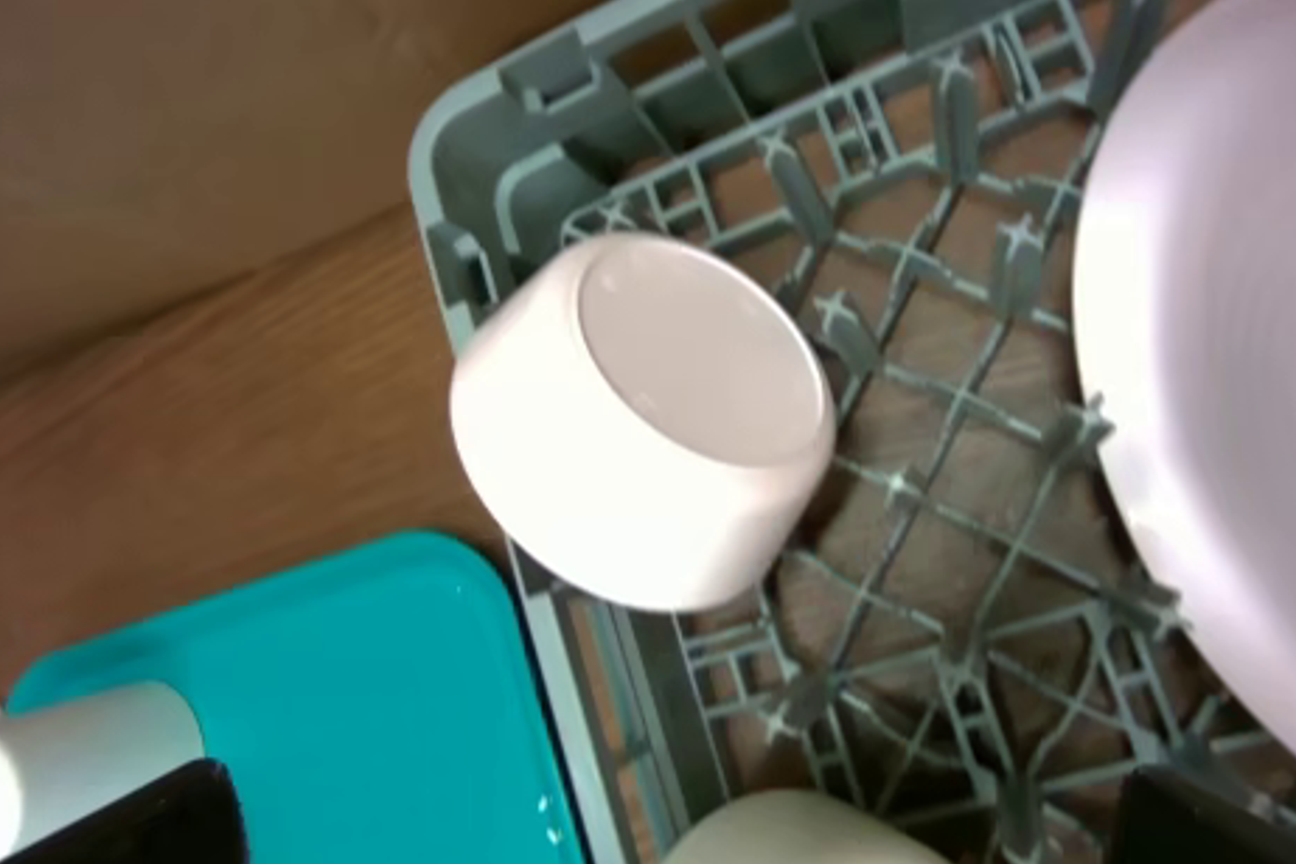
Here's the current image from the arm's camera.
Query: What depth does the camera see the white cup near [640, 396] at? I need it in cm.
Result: 23.5 cm.
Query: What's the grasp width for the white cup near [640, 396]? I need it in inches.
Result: 4.0 in.
